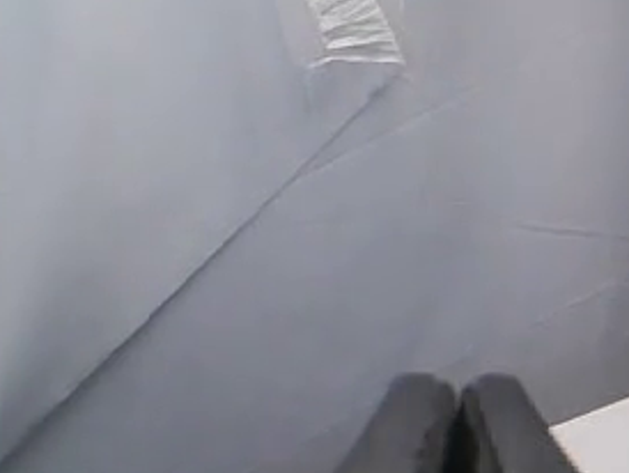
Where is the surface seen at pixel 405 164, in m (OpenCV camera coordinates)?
(0.089, -0.071, 1.105)

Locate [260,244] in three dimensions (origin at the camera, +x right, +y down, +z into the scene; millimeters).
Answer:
(-52, 8, 1129)

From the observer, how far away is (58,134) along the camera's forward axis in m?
1.105

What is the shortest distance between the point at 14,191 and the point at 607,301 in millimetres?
585

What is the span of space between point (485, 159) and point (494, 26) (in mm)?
130

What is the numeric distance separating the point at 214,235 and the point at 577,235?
14.06 inches

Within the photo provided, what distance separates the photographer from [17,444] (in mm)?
1184

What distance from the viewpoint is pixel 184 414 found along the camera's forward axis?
1.171 m

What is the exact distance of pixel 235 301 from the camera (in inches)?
44.98

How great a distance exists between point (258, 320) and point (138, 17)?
315mm

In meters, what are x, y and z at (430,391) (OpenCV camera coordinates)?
(0.012, 0.015, 0.113)

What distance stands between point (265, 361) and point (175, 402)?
0.099 metres

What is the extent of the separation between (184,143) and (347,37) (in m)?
0.186

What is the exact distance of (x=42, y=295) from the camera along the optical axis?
1142 mm

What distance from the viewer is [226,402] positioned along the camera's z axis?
3.828 ft

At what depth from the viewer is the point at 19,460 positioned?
118.9cm

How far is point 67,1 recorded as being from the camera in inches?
42.36

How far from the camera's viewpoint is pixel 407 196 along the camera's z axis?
1112 mm
